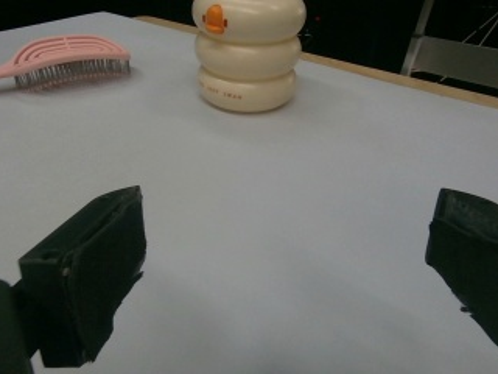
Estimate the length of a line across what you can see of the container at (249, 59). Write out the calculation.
Physical span ≈ 9.4 cm
Edges: (196, 56), (299, 56)
Span in pixels = 299 - 196 = 103 px
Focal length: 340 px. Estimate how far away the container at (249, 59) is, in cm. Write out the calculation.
Distance from the camera = focal length × physical span / span in pixels = 340 × 9.4 / 103 = 31.0 cm
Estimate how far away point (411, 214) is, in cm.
22.5
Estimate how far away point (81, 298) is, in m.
0.061
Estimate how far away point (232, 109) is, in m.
0.322
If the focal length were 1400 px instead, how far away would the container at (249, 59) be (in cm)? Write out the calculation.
Distance from the camera = focal length × physical span / span in pixels = 1400 × 9.4 / 103 = 127.8 cm
